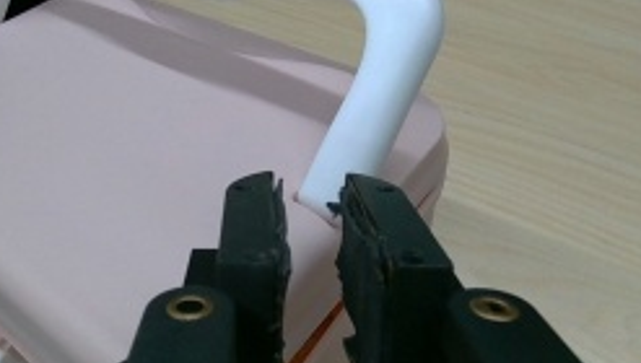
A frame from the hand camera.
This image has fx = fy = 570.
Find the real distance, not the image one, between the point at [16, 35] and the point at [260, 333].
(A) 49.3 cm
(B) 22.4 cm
B
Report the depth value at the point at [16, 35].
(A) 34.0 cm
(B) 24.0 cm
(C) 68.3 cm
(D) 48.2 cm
B
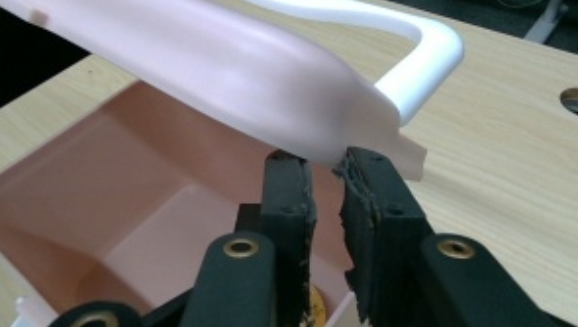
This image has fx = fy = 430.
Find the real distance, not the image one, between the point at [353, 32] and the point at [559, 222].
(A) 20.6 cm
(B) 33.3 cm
B
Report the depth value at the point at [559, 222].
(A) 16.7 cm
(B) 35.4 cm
B
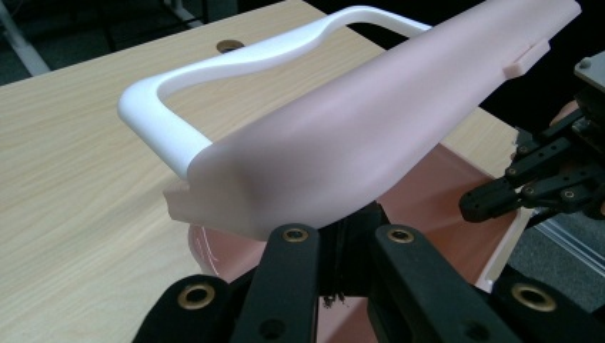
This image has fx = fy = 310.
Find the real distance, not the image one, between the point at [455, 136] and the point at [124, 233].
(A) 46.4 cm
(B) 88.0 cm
A
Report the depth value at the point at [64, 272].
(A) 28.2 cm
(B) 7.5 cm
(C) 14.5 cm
A
